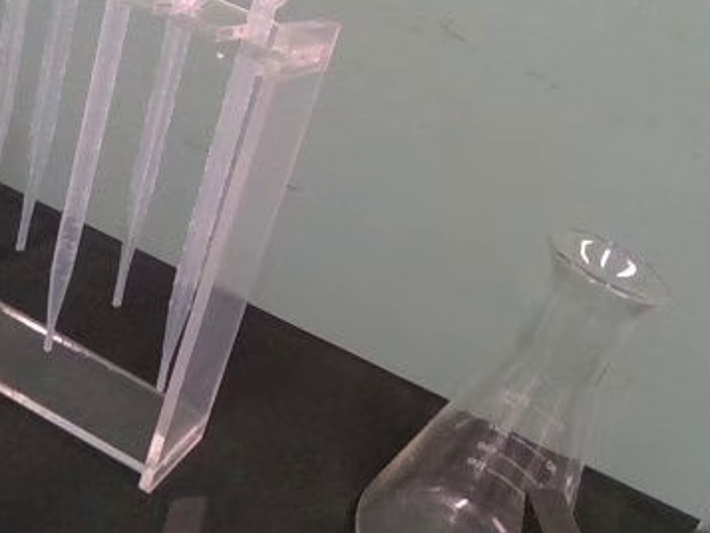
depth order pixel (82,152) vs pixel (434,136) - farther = pixel (434,136)
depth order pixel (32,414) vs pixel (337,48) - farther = pixel (337,48)
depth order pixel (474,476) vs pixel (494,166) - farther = pixel (494,166)
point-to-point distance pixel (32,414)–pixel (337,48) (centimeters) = 43
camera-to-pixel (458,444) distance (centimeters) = 28
